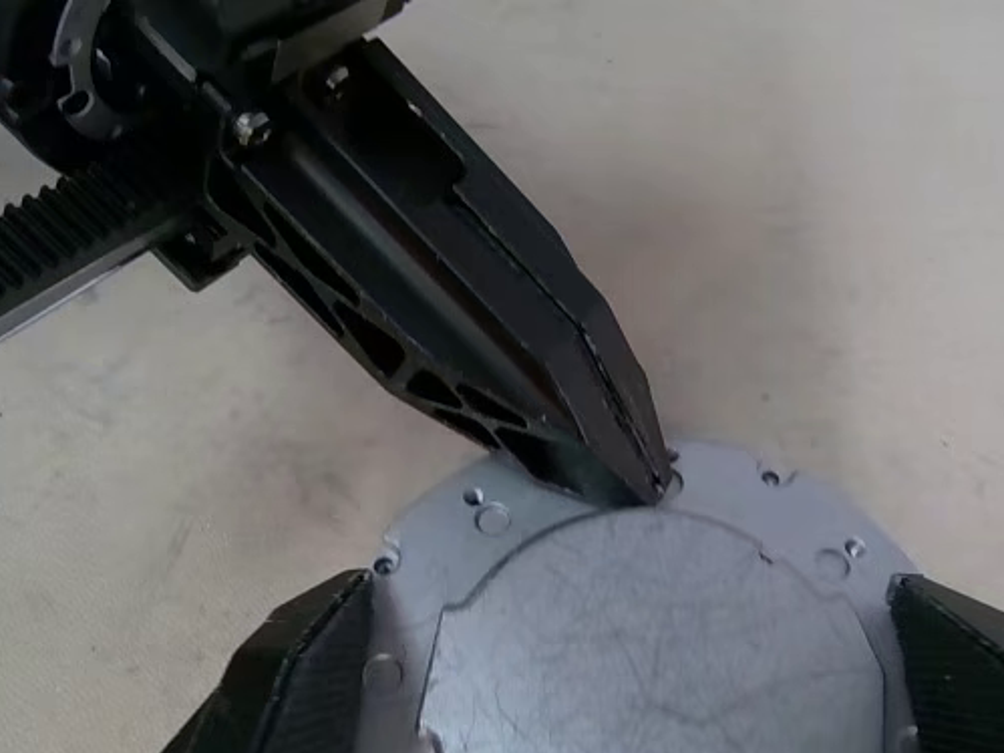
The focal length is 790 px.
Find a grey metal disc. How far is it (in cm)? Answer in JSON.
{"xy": [636, 749], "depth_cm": 8.9}
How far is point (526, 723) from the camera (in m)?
0.091
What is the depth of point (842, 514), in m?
0.110
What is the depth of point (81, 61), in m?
0.095
